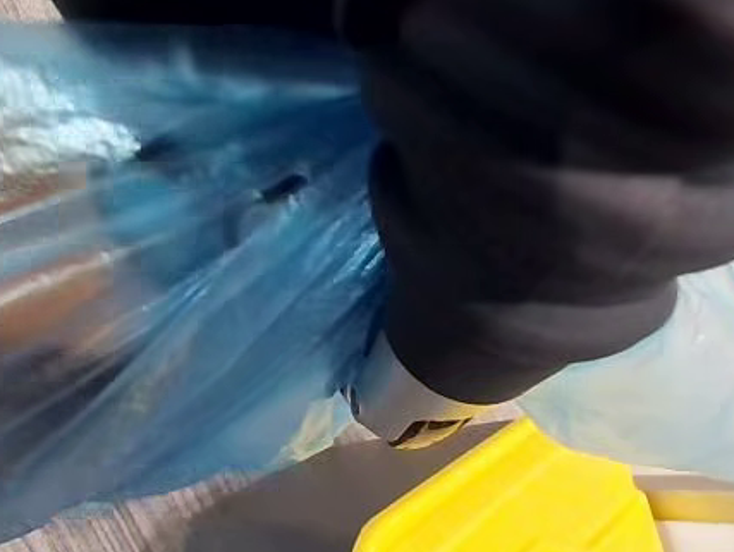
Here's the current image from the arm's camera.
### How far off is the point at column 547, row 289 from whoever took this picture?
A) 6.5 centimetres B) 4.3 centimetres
A)

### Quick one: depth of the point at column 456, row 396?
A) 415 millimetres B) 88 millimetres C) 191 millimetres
B)

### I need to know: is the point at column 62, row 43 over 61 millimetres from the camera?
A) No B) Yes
B)

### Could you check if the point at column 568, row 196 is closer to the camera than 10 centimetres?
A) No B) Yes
B)

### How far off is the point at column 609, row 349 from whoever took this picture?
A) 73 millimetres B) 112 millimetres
A)

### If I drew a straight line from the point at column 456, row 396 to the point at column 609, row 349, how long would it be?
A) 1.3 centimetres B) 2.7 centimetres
B)

